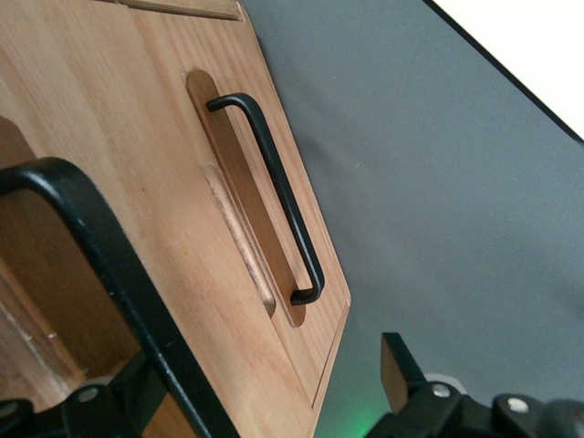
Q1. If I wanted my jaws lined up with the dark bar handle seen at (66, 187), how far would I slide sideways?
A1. Around 60 millimetres to the left.

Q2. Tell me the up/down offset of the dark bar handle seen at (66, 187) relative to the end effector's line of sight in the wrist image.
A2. 69 millimetres up.

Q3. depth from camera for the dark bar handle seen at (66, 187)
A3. Estimated at 106 millimetres.

